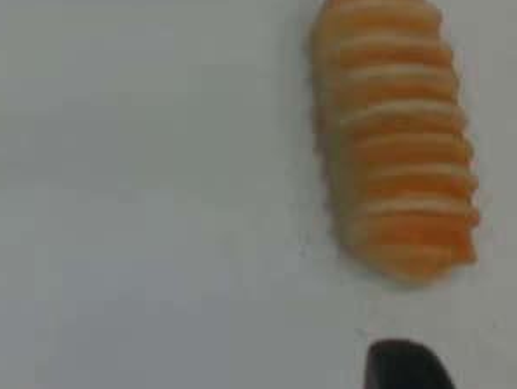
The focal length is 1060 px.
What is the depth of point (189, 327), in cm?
46.5
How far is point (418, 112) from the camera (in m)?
0.467
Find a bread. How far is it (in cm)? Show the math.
Location: (394, 127)
Edges: (317, 145), (466, 118)
Span in the image = sqrt((466 - 317)^2 + (145 - 118)^2) = 151 px
True span ≈ 7.0 cm
Distance = focal length * true span / span in the image = 1060 * 7.0 / 151 = 49.1 cm
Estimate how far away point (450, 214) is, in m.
0.452
